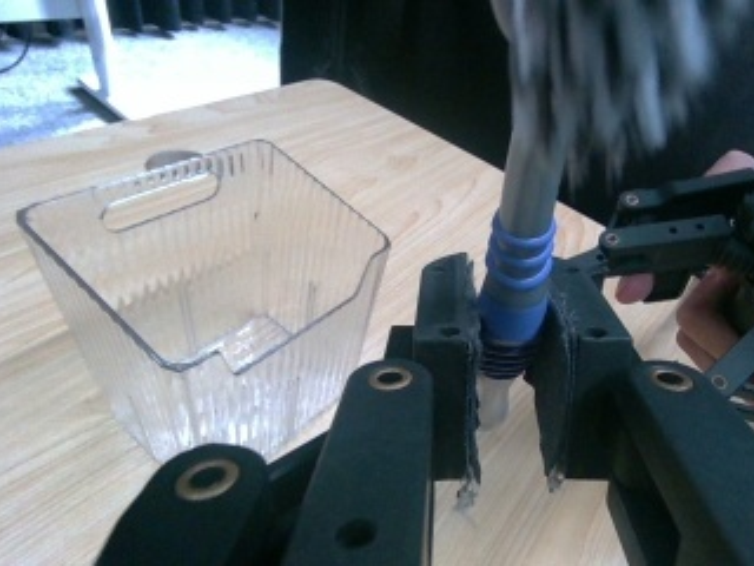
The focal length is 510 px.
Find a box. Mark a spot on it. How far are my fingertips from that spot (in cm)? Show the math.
Where the fingertips would meet: pixel (498, 292), depth: about 11.2 cm
Box: pixel (210, 262), depth: about 26.3 cm
Forward = object depth - fingertip depth = 26.3 - 11.2 = 15.1 cm
Right of the fingertips: about -13.5 cm
Down from the fingertips: about -1.3 cm
Distance = sqrt(forward^2 + right^2 + down^2) = sqrt(15.1^2 + (-13.5)^2 + (-1.3)^2) = 20.3 cm
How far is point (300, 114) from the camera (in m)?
0.54
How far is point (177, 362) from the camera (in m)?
0.28
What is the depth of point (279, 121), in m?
0.52
